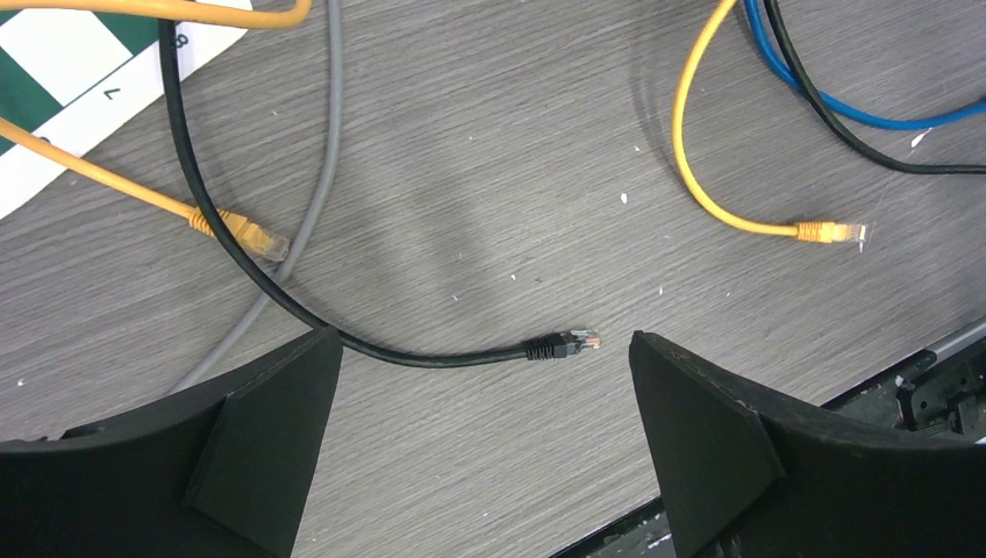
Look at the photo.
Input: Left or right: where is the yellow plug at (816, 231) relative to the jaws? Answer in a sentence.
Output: The answer is right.
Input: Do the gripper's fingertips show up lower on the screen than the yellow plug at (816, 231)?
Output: Yes.
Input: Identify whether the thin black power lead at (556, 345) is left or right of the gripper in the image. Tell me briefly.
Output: Right, that's it.
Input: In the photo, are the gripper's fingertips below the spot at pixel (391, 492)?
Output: No.
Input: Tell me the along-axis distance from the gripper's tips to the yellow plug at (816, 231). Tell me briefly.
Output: Close to 0.148 m.
